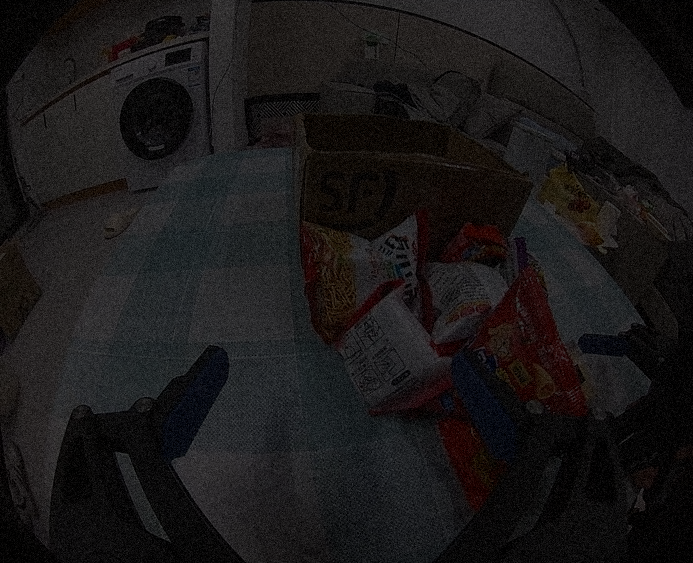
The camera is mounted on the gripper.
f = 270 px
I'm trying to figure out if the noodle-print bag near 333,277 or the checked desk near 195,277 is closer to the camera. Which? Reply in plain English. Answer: Between the checked desk near 195,277 and the noodle-print bag near 333,277, the nearer to the camera turns out to be the noodle-print bag.
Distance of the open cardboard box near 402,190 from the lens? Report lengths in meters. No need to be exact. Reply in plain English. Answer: From the viewpoint of this photo, the open cardboard box near 402,190 is 0.19 m away.
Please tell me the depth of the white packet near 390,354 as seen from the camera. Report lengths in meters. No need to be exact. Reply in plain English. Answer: In this image, the depth of the white packet near 390,354 is roughly 0.13 m.
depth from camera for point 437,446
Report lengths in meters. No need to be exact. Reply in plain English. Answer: Point 437,446 sits 0.13 m from the camera.
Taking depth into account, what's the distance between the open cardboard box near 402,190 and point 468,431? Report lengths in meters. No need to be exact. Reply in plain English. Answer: In the real scene, the open cardboard box near 402,190 and point 468,431 are separated by 0.17 m, point to point.
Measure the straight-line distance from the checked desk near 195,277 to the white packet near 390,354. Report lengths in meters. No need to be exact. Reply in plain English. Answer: The distance separating the checked desk near 195,277 and the white packet near 390,354 is roughly 0.19 m.
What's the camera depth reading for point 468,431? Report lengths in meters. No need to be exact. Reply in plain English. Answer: Measured from the camera, point 468,431 is 0.12 m away.
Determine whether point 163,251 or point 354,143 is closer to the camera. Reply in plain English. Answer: Of point 163,251 and point 354,143, the lower depth value goes to point 163,251.
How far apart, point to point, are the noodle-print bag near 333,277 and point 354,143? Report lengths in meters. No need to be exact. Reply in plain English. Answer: The straight-line distance between the noodle-print bag near 333,277 and point 354,143 is 0.20 m.
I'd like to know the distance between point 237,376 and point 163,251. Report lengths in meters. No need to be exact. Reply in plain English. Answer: Measured point to point, point 237,376 and point 163,251 are 0.18 m apart.
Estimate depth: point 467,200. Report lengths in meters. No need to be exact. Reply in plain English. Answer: The range from the camera to point 467,200 is 0.20 m.
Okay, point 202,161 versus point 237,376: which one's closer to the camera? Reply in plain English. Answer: Between point 202,161 and point 237,376, the one that comes first in depth is point 237,376.
